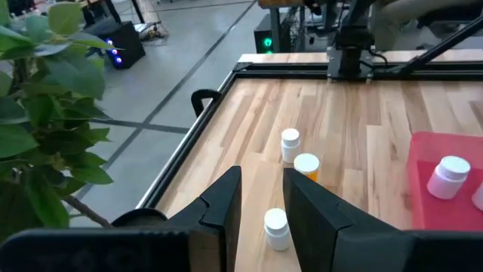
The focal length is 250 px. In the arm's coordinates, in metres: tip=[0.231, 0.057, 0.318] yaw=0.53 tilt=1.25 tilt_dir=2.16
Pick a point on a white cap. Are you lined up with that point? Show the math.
White cap: pixel (306, 162)
Going straight down, the gripper lands: below the picture
Offset right in the picture: about 0.059 m
Offset up in the picture: about 0.249 m
Picture right, in the arm's axes = (cos(yaw), sin(yaw)) = (cos(0.53), sin(0.53)) = (0.863, 0.506)
Picture up, in the arm's axes = (-sin(yaw), cos(yaw)) = (-0.506, 0.863)
Move = offset right * picture right + offset up * picture up = 0.059 * (0.863, 0.506) + 0.249 * (-0.506, 0.863) = (-0.075, 0.245) m
Goal = tip + move = (0.231, 0.057) + (-0.075, 0.245) = (0.156, 0.302) m
Distance to move = sqrt((-0.075)^2 + 0.245^2) = 0.256 m
Lined up (within 0.02 m)? 0.256 >= 0.02, so no
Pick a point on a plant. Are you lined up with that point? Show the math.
Plant: pixel (53, 88)
Going straight down, the gripper lands: below the picture
Offset right in the picture: about -0.132 m
Offset up in the picture: about 0.071 m
Picture right, in the arm's axes = (cos(yaw), sin(yaw)) = (cos(0.53), sin(0.53)) = (0.863, 0.506)
Picture up, in the arm's axes = (-sin(yaw), cos(yaw)) = (-0.506, 0.863)
Move = offset right * picture right + offset up * picture up = -0.132 * (0.863, 0.506) + 0.071 * (-0.506, 0.863) = (-0.150, -0.006) m
Goal = tip + move = (0.231, 0.057) + (-0.150, -0.006) = (0.081, 0.051) m
Distance to move = sqrt((-0.150)^2 + (-0.006)^2) = 0.150 m
Lined up (within 0.02 m)? 0.150 >= 0.02, so no
